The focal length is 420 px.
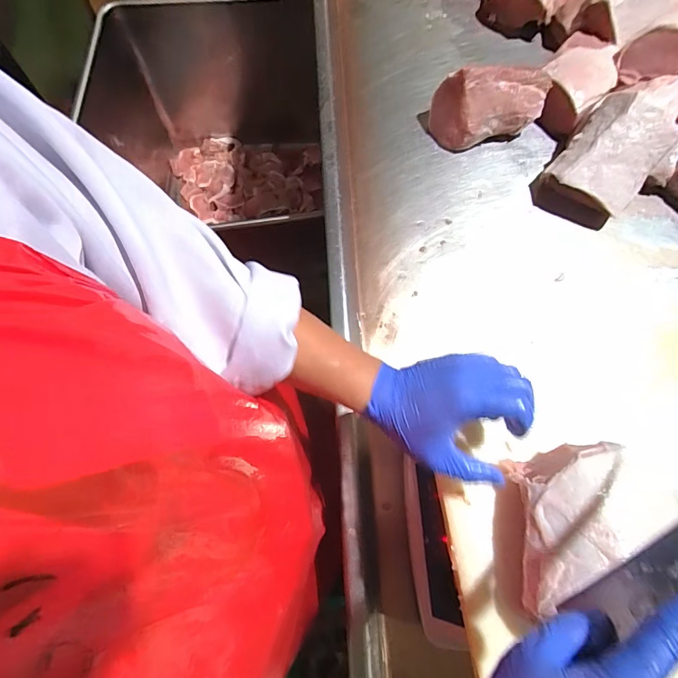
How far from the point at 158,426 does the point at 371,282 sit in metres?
0.478

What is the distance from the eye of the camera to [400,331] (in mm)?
635

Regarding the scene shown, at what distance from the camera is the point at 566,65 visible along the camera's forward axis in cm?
69.8

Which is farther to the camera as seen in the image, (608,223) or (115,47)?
(115,47)

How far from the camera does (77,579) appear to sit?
16.9cm

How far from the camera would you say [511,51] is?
792 mm

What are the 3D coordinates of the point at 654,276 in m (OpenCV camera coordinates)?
(0.480, -0.095, 0.641)

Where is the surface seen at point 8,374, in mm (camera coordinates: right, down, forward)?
(-126, 14, 161)

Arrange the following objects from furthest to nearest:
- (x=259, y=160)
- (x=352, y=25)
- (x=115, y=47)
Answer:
(x=259, y=160)
(x=115, y=47)
(x=352, y=25)

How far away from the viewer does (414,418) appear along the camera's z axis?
1.140 feet

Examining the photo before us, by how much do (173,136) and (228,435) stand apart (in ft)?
5.165

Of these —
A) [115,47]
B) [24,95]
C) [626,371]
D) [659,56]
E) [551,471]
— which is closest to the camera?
[24,95]

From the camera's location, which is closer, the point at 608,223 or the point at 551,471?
the point at 551,471

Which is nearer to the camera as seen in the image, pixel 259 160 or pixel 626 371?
pixel 626 371

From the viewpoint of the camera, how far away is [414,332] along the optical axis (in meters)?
0.633

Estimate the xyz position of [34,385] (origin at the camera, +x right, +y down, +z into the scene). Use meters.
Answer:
(-0.121, 0.019, 0.168)

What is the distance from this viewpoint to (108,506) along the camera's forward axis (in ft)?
0.620

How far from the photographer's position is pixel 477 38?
79.8 centimetres

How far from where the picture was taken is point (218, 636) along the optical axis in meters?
0.236

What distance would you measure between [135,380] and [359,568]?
413 mm

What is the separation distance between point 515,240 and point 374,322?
0.261 metres

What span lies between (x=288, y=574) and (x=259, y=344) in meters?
0.178

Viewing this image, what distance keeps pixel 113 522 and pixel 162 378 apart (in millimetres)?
73
